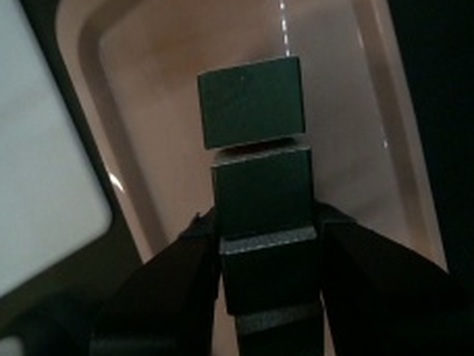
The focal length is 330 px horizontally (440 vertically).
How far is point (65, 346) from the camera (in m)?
0.20
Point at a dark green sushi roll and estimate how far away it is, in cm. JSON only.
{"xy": [256, 107], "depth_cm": 10.1}
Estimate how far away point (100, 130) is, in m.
0.17
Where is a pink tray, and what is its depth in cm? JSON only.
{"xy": [346, 84], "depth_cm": 17.7}
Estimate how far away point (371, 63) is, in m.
0.17
